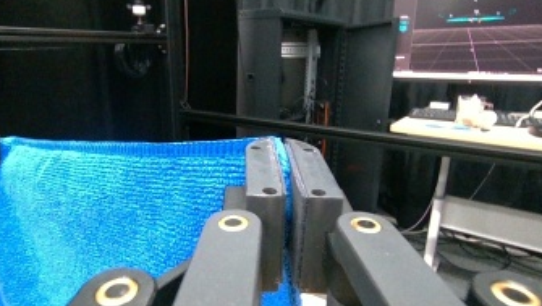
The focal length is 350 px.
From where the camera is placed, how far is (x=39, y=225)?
213 mm

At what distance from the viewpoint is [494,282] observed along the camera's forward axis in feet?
0.19

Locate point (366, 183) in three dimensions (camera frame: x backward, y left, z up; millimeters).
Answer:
(-1634, -433, -141)

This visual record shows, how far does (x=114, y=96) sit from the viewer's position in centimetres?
134.1

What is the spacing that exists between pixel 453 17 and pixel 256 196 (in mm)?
1535

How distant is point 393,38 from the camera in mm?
1391

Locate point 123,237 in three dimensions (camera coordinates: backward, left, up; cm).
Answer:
(-17.4, 7.5, -4.3)

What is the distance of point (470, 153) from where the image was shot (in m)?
0.95

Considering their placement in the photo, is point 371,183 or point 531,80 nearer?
point 531,80

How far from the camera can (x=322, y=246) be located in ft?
0.27

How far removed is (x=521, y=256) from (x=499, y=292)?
213.9 centimetres

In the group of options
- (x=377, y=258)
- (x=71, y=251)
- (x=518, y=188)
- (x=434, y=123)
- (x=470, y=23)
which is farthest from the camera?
(x=518, y=188)

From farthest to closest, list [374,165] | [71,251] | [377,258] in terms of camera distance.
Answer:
[374,165], [71,251], [377,258]

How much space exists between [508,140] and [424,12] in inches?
25.03

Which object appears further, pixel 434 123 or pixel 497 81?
pixel 497 81

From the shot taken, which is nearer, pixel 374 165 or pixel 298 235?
pixel 298 235

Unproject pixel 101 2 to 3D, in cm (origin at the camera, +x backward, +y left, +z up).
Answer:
(-123.3, 61.3, 54.3)

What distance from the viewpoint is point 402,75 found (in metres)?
1.48

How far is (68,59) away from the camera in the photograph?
1.17 meters

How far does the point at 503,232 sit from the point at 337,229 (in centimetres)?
167.0

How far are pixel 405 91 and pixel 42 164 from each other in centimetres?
191.2

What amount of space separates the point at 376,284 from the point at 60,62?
1361mm

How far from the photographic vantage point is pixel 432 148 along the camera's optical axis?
992 millimetres
